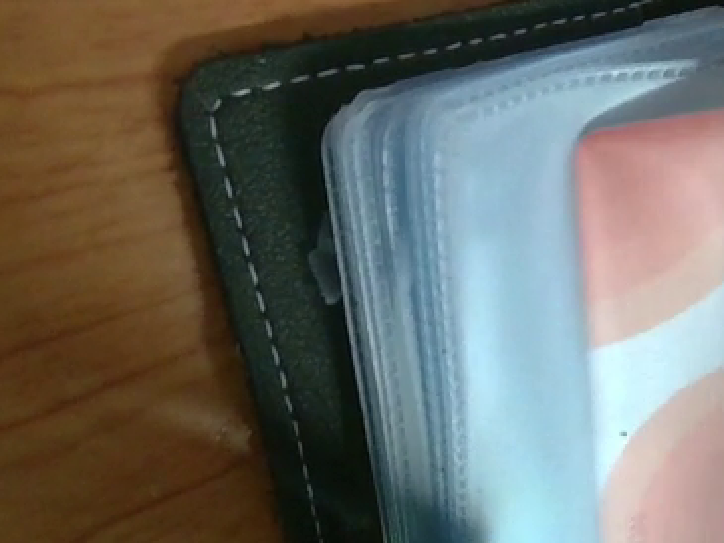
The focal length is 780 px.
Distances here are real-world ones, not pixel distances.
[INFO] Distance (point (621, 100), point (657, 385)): 35mm
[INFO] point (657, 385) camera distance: 91mm
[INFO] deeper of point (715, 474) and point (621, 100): Point (715, 474)
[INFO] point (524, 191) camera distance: 76mm
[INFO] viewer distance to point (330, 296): 81mm
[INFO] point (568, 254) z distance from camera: 81mm
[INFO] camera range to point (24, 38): 67mm
